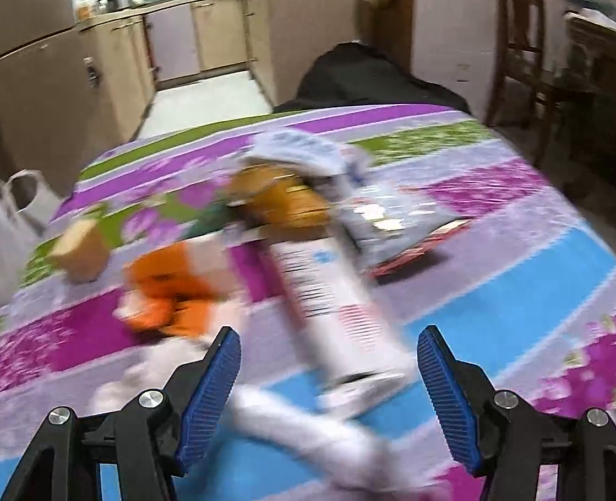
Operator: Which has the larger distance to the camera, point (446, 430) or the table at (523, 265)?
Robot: The table at (523, 265)
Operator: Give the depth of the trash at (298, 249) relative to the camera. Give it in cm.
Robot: 22.0 cm
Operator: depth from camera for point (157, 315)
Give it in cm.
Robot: 21.3 cm
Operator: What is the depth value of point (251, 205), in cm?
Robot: 23.9 cm
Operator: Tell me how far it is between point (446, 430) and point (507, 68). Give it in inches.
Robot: 73.1 in
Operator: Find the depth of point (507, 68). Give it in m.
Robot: 1.322 m
